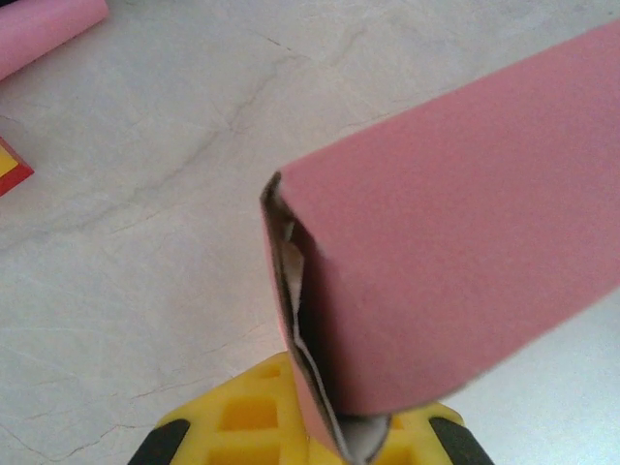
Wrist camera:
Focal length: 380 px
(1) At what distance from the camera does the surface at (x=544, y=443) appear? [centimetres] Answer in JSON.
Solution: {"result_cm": 29}
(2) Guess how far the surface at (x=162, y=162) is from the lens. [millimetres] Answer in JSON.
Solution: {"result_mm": 234}
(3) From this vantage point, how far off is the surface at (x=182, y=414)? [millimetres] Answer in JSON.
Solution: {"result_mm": 65}
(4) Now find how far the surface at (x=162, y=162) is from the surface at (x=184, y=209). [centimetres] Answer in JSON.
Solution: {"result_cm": 3}
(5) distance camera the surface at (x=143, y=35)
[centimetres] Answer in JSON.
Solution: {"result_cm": 24}
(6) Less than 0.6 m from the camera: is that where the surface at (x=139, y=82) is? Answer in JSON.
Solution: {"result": true}
